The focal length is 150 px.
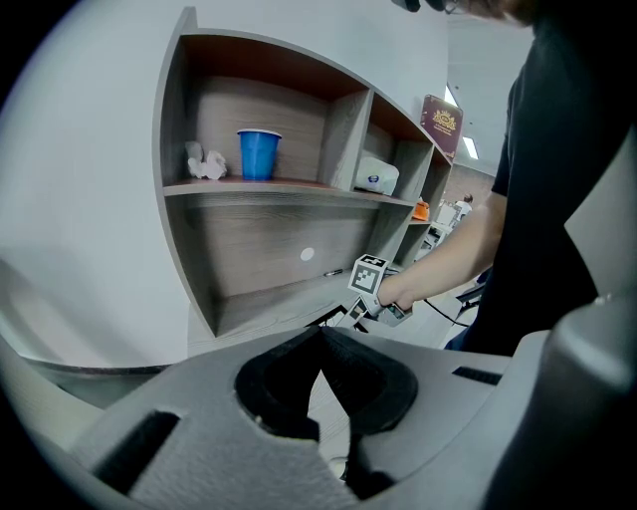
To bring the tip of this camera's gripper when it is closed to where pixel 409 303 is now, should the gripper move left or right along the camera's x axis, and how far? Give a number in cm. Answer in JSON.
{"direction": "right", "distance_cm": 18.3}

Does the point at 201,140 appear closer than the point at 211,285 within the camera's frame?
Yes

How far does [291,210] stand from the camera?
1.264 feet

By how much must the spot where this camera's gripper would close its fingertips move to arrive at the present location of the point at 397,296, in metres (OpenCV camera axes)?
(0.153, 0.034, 0.168)

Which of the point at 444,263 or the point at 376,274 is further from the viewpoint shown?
the point at 376,274

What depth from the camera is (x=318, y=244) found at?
499mm

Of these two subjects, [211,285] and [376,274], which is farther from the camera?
[211,285]

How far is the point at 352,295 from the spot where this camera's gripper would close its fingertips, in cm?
44.8

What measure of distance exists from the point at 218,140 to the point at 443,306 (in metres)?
0.938

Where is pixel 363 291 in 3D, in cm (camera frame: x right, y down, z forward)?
(9.6, 8.1, 30.4)

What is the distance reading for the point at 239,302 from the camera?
41.6cm

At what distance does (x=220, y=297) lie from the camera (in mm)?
403

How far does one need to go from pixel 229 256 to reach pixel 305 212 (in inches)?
9.28

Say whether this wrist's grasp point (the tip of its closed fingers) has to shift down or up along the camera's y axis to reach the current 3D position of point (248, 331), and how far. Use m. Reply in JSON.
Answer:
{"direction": "down", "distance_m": 0.150}

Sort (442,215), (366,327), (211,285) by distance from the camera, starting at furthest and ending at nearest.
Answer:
(442,215), (366,327), (211,285)

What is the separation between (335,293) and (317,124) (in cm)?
51.3

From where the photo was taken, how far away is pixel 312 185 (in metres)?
0.265

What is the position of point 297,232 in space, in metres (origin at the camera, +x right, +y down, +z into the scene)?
(-0.062, -0.060, 0.432)

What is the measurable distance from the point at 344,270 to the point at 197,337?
0.574 metres

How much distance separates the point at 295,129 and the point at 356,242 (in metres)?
0.451

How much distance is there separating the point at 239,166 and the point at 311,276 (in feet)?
1.389

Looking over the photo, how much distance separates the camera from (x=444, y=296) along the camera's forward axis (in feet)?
1.974

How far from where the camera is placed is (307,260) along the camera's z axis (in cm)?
51.2

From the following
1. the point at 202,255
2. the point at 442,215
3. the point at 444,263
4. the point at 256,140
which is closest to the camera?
the point at 256,140

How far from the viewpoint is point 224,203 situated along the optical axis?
28.7 cm

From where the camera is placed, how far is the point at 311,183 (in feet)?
0.950

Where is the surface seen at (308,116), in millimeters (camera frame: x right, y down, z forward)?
(-24, -316, 275)
